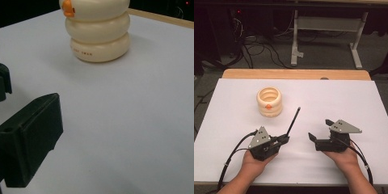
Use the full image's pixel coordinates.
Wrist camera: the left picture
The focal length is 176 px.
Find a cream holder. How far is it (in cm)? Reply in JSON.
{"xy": [99, 34], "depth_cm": 24.6}
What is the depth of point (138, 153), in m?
0.165
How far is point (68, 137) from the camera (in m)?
0.181
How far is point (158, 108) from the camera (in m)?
0.206
